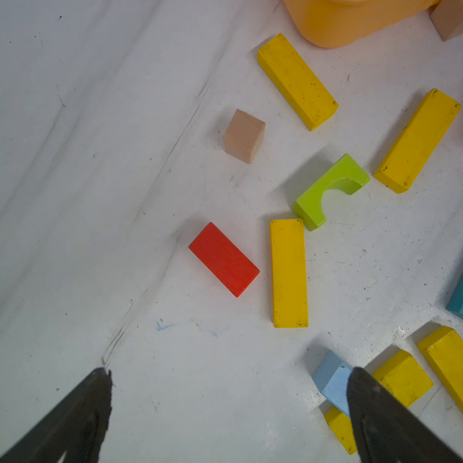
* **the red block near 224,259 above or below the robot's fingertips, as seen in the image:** above
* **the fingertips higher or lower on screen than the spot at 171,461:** higher
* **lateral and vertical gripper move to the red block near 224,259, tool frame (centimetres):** right: 0.3, then down: 3.2
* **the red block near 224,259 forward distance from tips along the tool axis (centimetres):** 12.6
